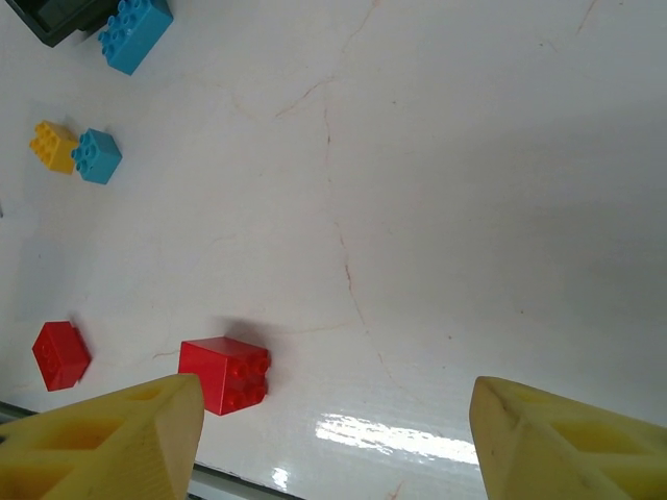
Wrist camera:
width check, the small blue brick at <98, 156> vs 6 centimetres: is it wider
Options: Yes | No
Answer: No
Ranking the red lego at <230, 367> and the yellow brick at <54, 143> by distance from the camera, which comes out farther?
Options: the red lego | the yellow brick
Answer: the yellow brick
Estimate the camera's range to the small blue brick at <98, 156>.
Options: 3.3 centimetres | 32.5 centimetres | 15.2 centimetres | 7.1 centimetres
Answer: 32.5 centimetres
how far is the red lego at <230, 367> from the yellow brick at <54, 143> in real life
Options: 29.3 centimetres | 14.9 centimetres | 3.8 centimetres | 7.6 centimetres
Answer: 29.3 centimetres
